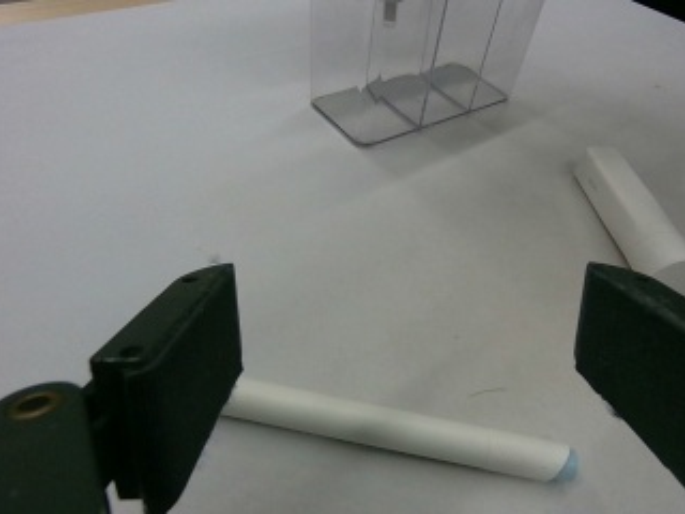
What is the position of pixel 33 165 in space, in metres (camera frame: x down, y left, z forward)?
(-0.044, 0.151, 0.236)

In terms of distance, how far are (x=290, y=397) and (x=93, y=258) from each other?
4.25 inches

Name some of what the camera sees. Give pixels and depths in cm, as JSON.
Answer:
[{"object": "thin white marker", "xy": [401, 435], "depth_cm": 14.5}]

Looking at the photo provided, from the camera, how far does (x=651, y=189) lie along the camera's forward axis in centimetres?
25.4

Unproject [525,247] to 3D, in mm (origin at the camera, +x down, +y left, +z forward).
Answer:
(-5, -88, 217)

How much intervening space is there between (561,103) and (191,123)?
244 millimetres

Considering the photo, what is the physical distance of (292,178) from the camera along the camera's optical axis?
24.1 centimetres

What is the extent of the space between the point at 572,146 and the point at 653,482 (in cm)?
19.9

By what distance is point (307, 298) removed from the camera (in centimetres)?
19.0

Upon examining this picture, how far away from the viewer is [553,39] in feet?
1.275

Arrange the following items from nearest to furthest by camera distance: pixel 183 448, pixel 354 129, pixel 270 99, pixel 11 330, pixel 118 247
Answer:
pixel 183 448 < pixel 11 330 < pixel 118 247 < pixel 354 129 < pixel 270 99

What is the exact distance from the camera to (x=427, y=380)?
16.8 cm

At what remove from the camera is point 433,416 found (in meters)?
0.159

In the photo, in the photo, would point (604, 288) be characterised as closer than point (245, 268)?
Yes

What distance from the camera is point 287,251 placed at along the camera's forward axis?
20.7 centimetres

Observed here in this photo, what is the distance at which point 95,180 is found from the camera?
23.2cm

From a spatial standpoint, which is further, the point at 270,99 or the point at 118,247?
the point at 270,99

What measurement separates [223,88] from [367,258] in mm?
163
